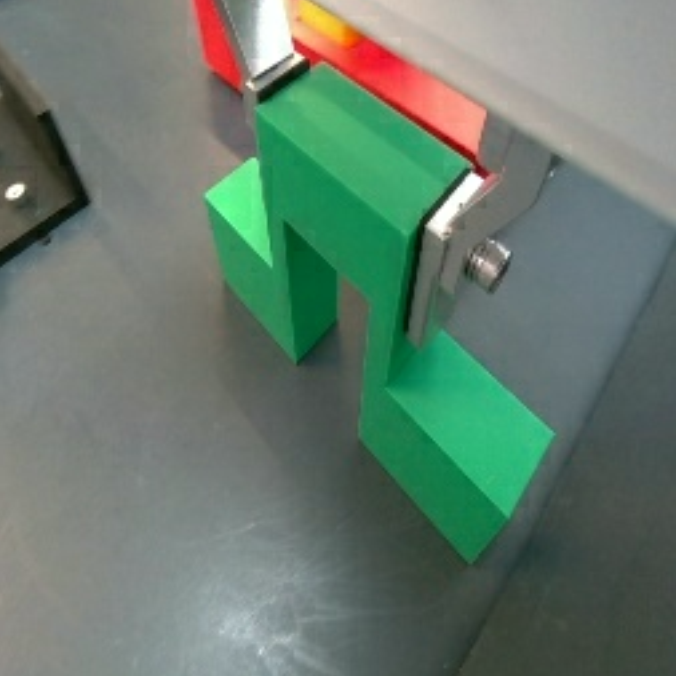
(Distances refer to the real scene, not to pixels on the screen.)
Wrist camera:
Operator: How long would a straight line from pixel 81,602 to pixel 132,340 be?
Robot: 9.3 cm
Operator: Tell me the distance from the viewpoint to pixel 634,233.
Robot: 24.7 cm
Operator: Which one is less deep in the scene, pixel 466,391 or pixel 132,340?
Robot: pixel 466,391
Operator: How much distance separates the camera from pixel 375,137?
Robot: 12.5 cm
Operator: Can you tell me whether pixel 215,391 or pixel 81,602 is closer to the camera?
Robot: pixel 81,602
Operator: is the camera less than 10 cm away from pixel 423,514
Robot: no
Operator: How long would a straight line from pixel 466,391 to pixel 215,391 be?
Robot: 11.6 cm
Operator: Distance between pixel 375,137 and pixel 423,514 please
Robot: 11.4 cm
